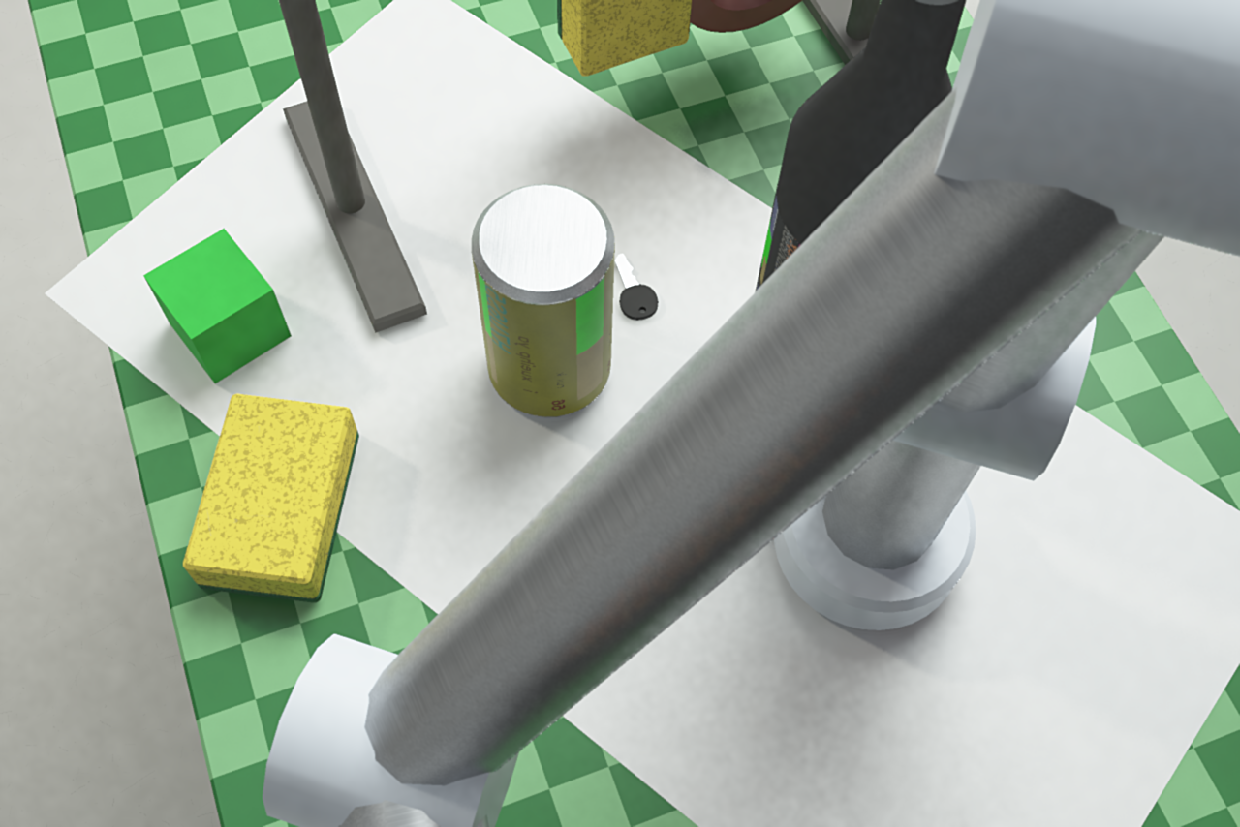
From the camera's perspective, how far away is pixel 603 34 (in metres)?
0.72

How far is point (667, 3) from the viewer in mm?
720

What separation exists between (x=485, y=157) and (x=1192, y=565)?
17.48 inches

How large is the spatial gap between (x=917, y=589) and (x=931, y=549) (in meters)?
0.02

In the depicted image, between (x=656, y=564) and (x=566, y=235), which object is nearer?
(x=656, y=564)

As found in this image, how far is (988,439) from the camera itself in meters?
0.48

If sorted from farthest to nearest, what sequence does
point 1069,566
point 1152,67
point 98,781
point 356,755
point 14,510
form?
1. point 14,510
2. point 98,781
3. point 1069,566
4. point 356,755
5. point 1152,67

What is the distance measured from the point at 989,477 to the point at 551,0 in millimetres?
401

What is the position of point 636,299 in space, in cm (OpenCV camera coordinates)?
(0.9, -6.3, 73.6)

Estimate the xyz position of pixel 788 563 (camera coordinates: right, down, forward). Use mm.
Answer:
(82, 73, 651)

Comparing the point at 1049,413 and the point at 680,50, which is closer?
the point at 1049,413

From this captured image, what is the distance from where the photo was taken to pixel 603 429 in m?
0.70

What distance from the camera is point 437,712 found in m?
0.45

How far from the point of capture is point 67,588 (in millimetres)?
1330

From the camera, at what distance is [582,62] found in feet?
2.40

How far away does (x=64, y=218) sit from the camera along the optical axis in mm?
1529

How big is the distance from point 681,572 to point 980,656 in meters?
0.31
